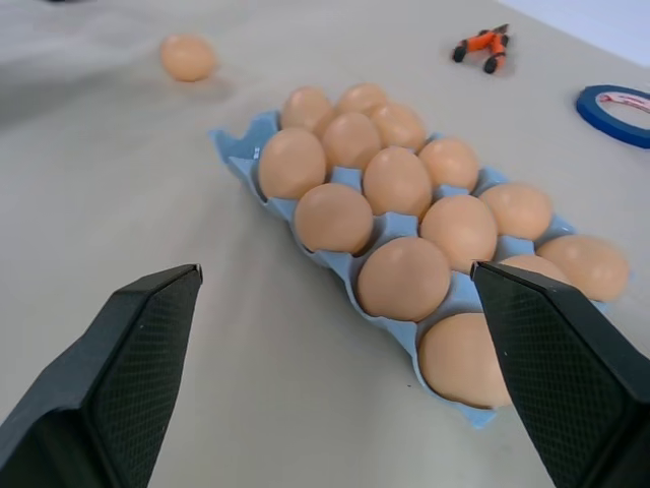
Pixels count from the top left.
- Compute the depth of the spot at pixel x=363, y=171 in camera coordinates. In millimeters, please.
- 254 millimeters
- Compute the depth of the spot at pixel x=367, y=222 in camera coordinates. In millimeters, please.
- 219 millimeters
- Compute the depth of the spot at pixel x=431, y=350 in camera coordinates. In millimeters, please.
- 179 millimeters
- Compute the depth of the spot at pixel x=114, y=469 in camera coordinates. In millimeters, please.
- 59 millimeters
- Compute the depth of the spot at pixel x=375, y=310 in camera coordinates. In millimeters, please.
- 195 millimeters
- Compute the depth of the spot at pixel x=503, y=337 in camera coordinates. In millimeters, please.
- 89 millimeters
